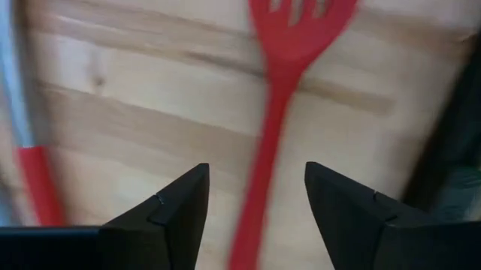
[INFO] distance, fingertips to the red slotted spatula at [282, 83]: 6cm
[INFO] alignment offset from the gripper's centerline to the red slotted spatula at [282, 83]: right 1cm, up 3cm
